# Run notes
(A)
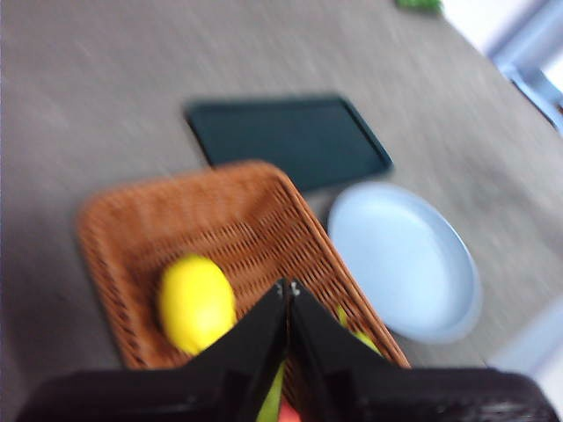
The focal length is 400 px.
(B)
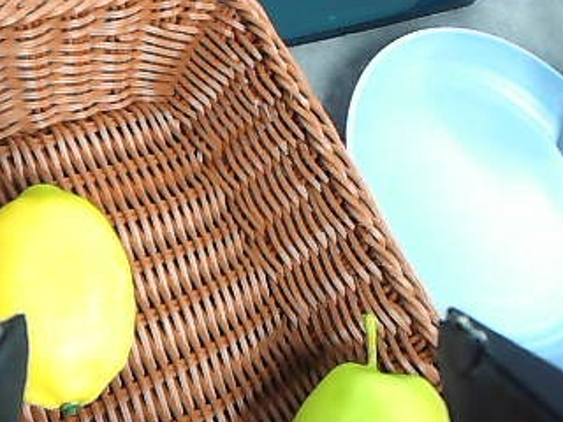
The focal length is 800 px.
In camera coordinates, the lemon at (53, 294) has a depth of 25.9 centimeters.
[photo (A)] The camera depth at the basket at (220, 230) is 40.3 centimeters.
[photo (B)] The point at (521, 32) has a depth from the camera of 53.0 centimeters.
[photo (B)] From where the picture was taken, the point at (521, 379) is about 10.7 centimeters away.
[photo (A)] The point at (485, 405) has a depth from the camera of 5.2 centimeters.
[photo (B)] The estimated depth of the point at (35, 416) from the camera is 29.5 centimeters.
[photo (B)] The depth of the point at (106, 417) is 30.8 centimeters.
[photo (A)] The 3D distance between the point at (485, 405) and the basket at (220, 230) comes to 36.4 centimeters.
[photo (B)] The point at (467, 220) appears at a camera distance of 44.2 centimeters.
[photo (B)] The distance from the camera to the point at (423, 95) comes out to 46.3 centimeters.
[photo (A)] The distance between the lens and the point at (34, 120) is 40.1 centimeters.
